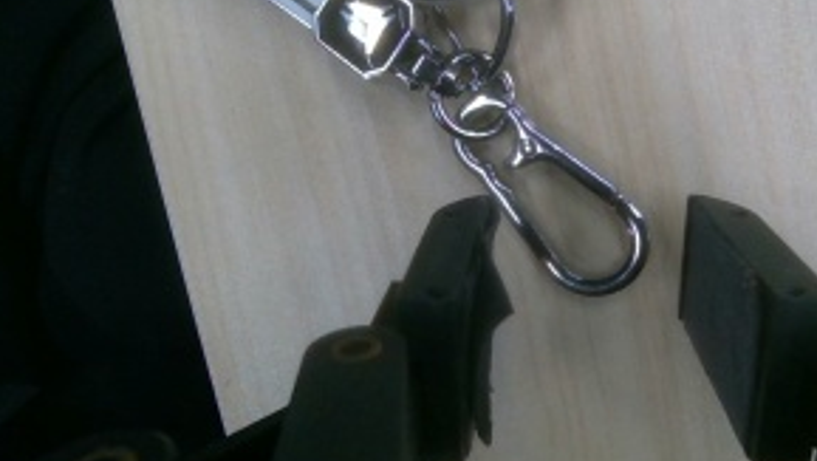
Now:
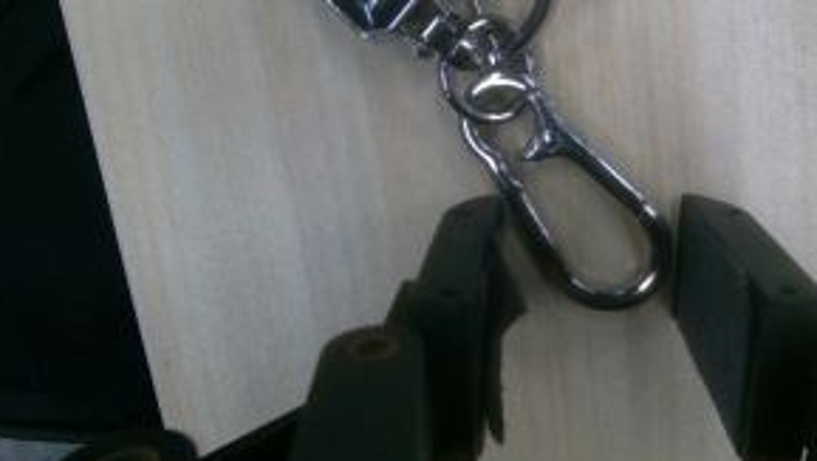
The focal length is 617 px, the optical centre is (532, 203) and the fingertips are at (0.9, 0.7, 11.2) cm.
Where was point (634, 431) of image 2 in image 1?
[641, 430]
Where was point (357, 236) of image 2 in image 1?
[378, 253]
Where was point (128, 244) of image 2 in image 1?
[192, 279]
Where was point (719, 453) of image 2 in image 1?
[728, 454]
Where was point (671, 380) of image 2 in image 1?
[673, 373]
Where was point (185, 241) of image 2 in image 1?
[237, 272]
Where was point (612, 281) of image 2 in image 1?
[600, 270]
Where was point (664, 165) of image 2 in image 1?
[636, 162]
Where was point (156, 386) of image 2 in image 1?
[220, 404]
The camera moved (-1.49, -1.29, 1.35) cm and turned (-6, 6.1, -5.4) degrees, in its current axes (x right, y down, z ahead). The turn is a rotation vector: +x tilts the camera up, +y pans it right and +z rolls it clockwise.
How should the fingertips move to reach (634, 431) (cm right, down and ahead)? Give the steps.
Same point in image 1: (641, 430)
Lens distortion: small
With the camera's turn undone = (641, 430) rotated by (6, -6.1, 5.4) degrees = (554, 363)
Disparity in x = 554 - 634 = -80 px
Pixels from centre = 554 - 532 = 22 px
Depth = (focal length * move right - pixels from centre * move ahead) / disparity = (617 * (-1.49) - 22 * 1.35) / (-80) = (-919.33 - 29.7) / (-80) = -949.03 / (-80) = 11.9 cm
Right of the camera = (x - centre x) * depth / focal length = (634 - 532) * 11.9 / 617 = 2.0 cm
Down from the camera = (y - centre y) * depth / focal length = (431 - 203) * 11.9 / 617 = 4.4 cm
From the fingertips = (right, down, depth) - fingertips = (2.0, 4.4, 11.9) - (0.9, 0.7, 11.2) = (1.1, 3.7, 0.7) cm
If I closed now, would that point be between the fingertips? no
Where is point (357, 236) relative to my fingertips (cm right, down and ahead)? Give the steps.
Same point in image 1: (378, 253)
Lens distortion: small
With the camera's turn undone = (378, 253) rotated by (6, -6.1, 5.4) degrees = (305, 171)
Disparity in y = 171 - 236 = -65 px
Pixels from centre = 171 - 203 = -32 px
Depth = (focal length * move down - pixels from centre * move ahead) / disparity = (617 * (-1.29) - (-32) * 1.35) / (-65) = (-795.93 - (-43.2)) / (-65) = -752.73 / (-65) = 11.6 cm
Right of the camera = (x - centre x) * depth / focal length = (357 - 532) * 11.6 / 617 = -3.3 cm
Down from the camera = (y - centre y) * depth / focal length = (236 - 203) * 11.6 / 617 = 0.6 cm
From the fingertips = (right, down, depth) - fingertips = (-3.3, 0.6, 11.6) - (0.9, 0.7, 11.2) = (-4.2, -0.1, 0.4) cm
If I closed now, would that point be between the fingertips? maybe
